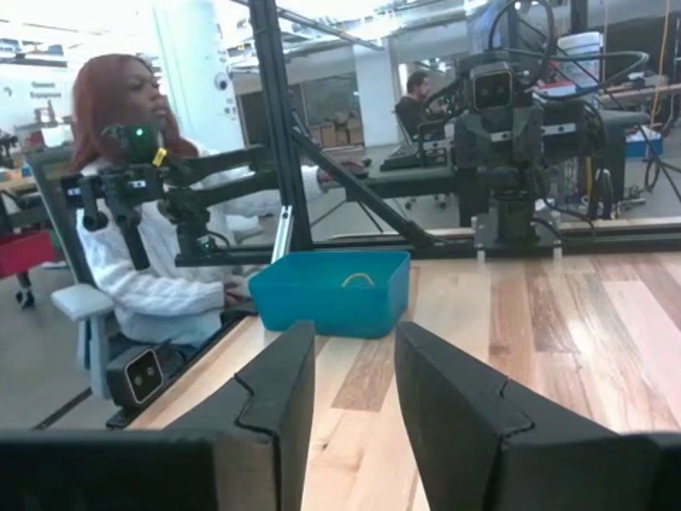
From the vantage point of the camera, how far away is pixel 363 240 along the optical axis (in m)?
0.86

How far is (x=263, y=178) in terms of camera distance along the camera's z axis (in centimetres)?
80.3

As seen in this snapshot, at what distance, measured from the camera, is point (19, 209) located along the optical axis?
128.29 inches

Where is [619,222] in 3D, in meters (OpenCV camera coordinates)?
(0.448, -0.054, 0.768)

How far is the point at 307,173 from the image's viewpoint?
889 mm

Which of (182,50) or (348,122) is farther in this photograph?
(348,122)

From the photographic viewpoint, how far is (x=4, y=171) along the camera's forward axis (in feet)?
9.25

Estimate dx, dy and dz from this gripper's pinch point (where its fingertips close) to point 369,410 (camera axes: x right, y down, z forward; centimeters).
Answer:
(2.1, 11.8, 30.0)

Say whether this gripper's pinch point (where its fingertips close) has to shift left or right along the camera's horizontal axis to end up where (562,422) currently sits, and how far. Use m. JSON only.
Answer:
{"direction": "right", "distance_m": 0.025}

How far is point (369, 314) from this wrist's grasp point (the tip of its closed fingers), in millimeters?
415

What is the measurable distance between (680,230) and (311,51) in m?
4.00

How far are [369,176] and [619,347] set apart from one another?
90.8cm

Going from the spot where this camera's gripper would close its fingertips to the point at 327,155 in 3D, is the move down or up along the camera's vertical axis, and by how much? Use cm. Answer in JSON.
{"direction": "up", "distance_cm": 18.7}

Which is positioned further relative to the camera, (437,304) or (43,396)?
(43,396)

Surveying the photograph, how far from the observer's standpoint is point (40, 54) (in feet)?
13.64

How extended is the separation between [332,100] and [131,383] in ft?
13.56

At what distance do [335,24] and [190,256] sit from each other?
151.59 inches

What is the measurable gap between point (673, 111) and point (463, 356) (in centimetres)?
505.0

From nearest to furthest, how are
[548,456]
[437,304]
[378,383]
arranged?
[548,456] → [378,383] → [437,304]

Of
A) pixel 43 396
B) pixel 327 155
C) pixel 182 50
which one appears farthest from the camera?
pixel 182 50

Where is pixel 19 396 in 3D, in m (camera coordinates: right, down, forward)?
(-1.542, 0.677, 2.109)

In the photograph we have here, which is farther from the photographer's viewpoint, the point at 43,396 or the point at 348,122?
the point at 348,122

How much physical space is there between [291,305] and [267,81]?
0.40 metres

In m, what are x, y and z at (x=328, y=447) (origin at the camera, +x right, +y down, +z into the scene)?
(-0.010, 0.154, 0.370)

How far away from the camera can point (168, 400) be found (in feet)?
1.50

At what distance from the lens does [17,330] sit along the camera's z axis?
115.43 inches

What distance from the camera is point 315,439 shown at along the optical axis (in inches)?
14.99
